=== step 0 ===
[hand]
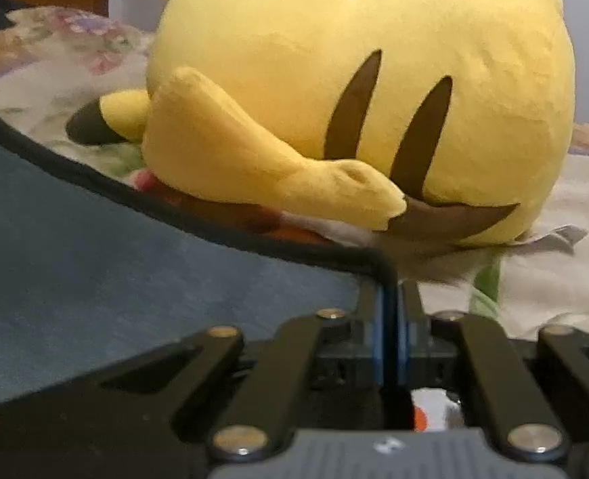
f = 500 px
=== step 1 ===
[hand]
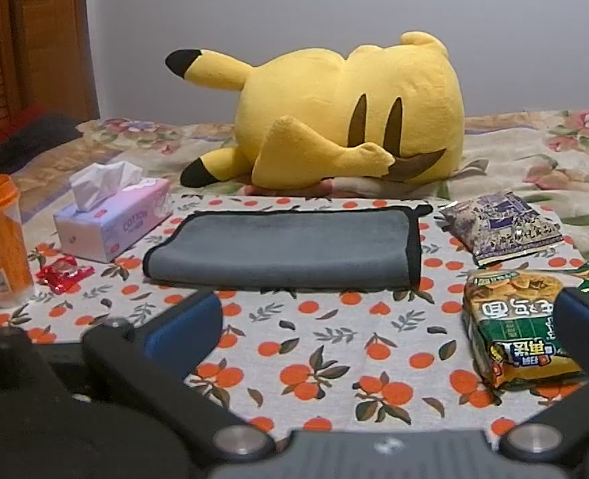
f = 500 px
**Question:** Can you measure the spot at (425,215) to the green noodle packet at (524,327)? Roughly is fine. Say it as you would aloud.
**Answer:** thirty-one centimetres

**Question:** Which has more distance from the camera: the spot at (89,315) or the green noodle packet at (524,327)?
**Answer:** the spot at (89,315)

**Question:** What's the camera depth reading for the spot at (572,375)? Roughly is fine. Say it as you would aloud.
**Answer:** thirty-four centimetres

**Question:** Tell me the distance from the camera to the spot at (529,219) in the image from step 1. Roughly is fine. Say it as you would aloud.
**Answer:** fifty-four centimetres

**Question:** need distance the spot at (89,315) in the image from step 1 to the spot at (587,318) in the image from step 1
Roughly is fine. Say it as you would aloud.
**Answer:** fifty centimetres

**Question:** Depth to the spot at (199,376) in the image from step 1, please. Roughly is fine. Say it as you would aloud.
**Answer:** forty-one centimetres

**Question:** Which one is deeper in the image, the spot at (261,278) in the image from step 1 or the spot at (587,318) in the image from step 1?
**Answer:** the spot at (261,278) in the image from step 1

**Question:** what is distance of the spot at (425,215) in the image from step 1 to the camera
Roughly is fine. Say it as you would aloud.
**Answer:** sixty-five centimetres

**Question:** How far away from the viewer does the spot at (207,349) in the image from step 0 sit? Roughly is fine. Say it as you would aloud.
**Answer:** nine centimetres

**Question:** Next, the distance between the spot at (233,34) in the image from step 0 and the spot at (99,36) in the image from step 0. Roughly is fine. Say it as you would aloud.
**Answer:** fifty-two centimetres

